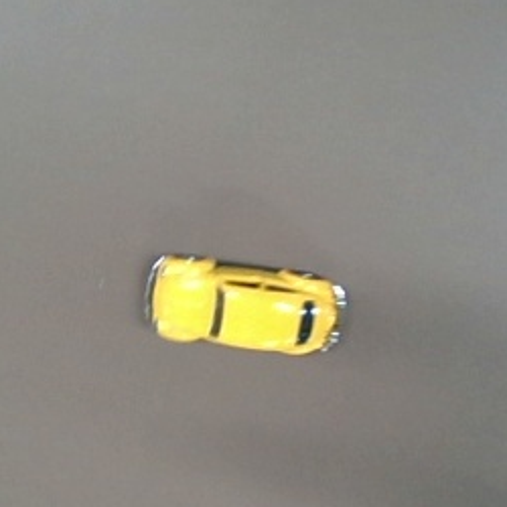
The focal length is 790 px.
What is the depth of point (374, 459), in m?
0.491
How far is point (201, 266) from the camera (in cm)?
44.0
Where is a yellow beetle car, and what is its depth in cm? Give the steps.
Position in the image: (246, 307)
Opposite edges: (147, 294), (341, 315)
Apparent size = √((341 - 147)² + (315 - 294)²) = 195 px
Physical size ≈ 11.1 cm
Distance from the camera = focal length × physical size / apparent size = 790 × 11.1 / 195 = 45.0 cm
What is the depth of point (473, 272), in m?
0.452
